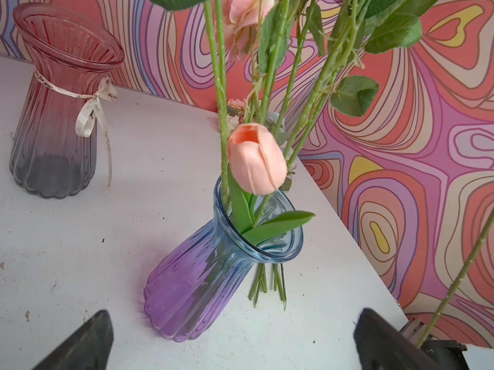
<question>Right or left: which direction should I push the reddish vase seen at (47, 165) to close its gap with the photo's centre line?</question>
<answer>right</answer>
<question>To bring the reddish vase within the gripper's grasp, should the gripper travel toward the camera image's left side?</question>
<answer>yes</answer>
